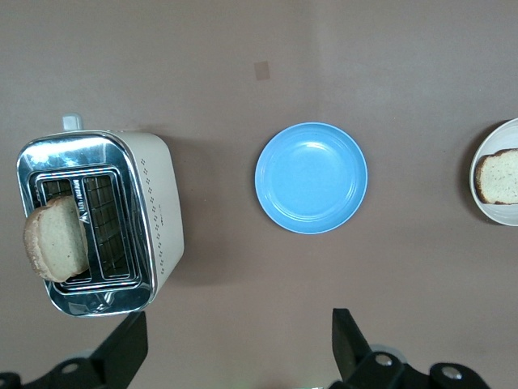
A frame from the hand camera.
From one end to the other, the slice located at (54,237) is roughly 3.7 inches.
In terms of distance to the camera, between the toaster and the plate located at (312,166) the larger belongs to the plate.
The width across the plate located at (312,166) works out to 7.8 inches.
